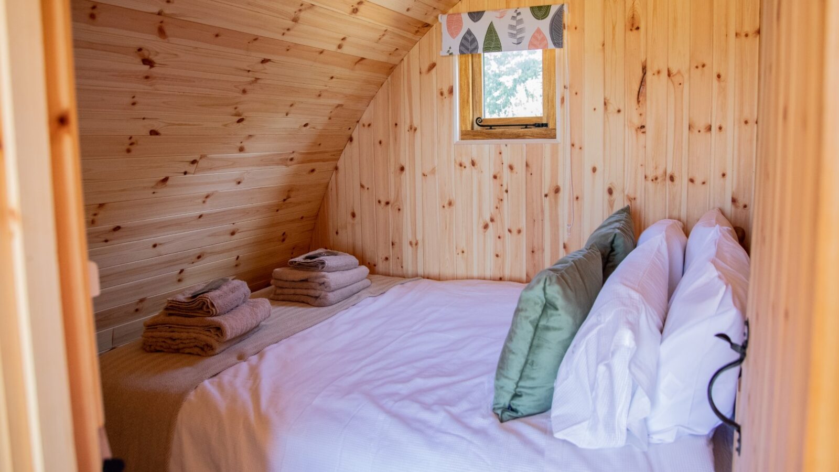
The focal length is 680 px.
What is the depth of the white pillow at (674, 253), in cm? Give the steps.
Edge pixels: (669, 218), (669, 299)
Actual span ≈ 29.0 cm
Span in pixels = 299 − 218 = 81 px
Distance = focal length × actual span ÷ span in pixels = 680 × 29.0 ÷ 81 = 243.5 cm
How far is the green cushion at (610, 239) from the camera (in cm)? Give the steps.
Edge pixels: (628, 205), (604, 281)
Actual span ≈ 27.4 cm
Span in pixels = √((628 − 604)² + (281 − 205)²) = 80 px
Distance = focal length × actual span ÷ span in pixels = 680 × 27.4 ÷ 80 = 232.9 cm
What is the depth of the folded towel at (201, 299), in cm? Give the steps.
Edge pixels: (166, 313), (246, 282)
Actual span ≈ 30.6 cm
Span in pixels = √((246 − 166)² + (313 − 282)²) = 86 px
Distance = focal length × actual span ÷ span in pixels = 680 × 30.6 ÷ 86 = 242.0 cm
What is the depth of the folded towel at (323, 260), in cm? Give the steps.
Edge pixels: (290, 259), (359, 264)
Actual span ≈ 31.9 cm
Span in pixels = √((359 − 290)² + (264 − 259)²) = 69 px
Distance = focal length × actual span ÷ span in pixels = 680 × 31.9 ÷ 69 = 314.4 cm
